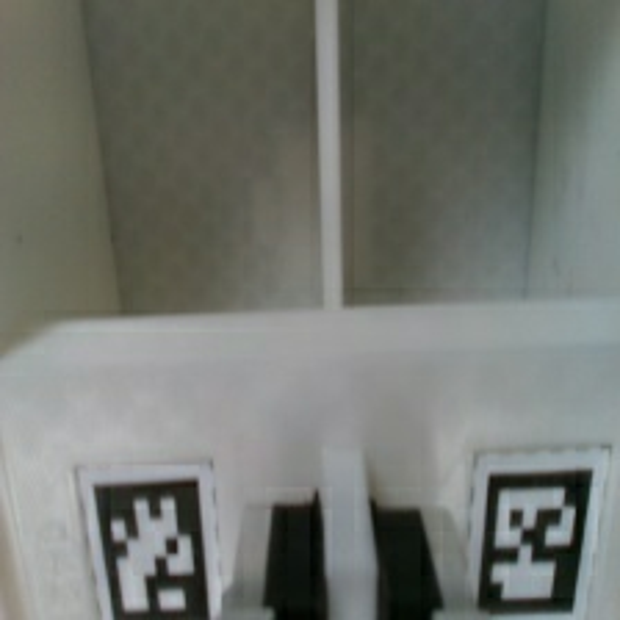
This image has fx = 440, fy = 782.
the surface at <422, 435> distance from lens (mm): 70
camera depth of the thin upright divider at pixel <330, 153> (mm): 86
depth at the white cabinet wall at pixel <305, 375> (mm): 68
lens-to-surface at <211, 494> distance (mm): 73
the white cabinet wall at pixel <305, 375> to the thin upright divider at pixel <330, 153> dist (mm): 30
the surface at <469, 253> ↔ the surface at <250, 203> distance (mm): 66
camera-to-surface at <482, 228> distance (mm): 131
